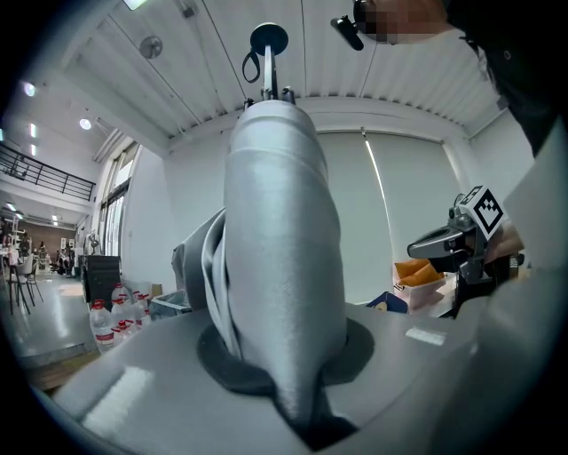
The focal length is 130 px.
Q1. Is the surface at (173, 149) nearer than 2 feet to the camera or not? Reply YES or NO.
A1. NO

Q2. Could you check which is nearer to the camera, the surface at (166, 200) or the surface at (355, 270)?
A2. surface at (355, 270)

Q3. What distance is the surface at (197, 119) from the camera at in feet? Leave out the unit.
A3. 4.5

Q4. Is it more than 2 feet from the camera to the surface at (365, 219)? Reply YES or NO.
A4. YES

